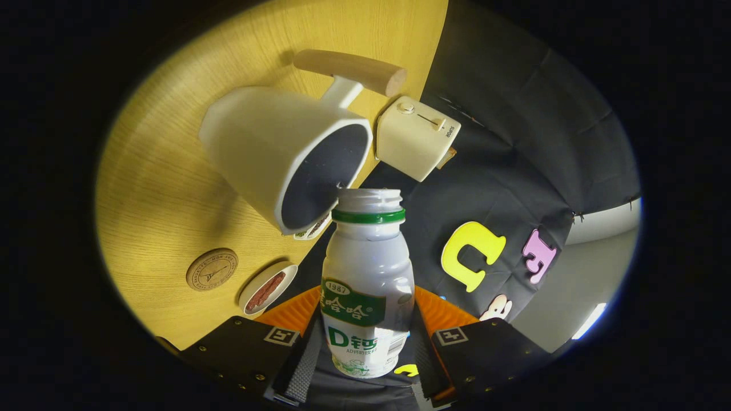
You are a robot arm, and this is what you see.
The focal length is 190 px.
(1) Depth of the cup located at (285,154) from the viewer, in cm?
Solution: Somewhere near 5.7 cm.
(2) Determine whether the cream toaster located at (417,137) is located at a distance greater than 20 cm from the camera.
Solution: Yes.
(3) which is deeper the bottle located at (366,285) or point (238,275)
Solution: The farther one is point (238,275).
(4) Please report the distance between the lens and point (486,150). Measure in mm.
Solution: Depth: 867 mm.
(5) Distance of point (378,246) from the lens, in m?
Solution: Around 0.090 m.
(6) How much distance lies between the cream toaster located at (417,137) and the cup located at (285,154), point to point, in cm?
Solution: About 36.3 cm apart.
